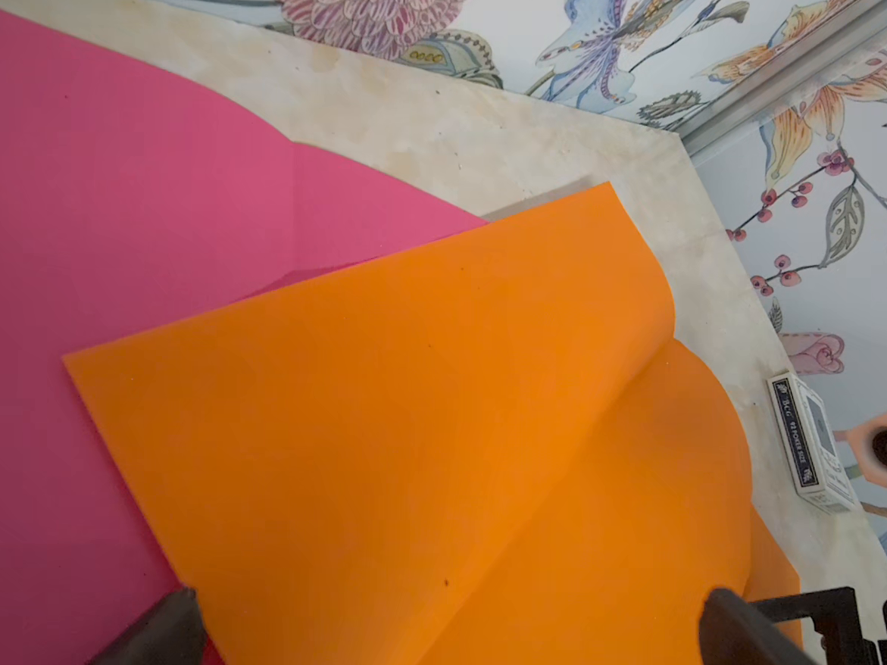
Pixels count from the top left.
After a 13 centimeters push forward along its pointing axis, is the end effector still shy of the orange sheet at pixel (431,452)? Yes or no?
no
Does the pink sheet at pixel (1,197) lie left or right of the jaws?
left
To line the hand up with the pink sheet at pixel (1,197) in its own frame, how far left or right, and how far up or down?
0.096 meters to the left, then 0.063 meters up
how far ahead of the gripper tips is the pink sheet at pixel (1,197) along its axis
0.047 meters
